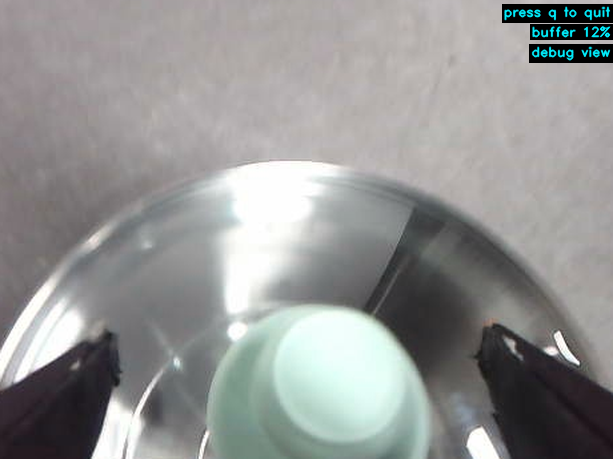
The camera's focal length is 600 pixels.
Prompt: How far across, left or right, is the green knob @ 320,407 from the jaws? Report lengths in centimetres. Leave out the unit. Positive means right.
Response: 0.3

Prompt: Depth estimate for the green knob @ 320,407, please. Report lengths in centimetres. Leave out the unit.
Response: 11.4

